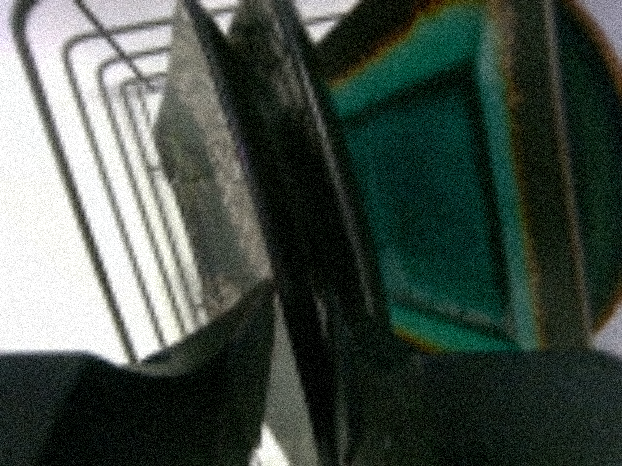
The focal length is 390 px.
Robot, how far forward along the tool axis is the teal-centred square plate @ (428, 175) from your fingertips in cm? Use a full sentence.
To be level with the teal-centred square plate @ (428, 175), the gripper must still advance 5.8 centimeters.

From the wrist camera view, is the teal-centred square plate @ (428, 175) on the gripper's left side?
no

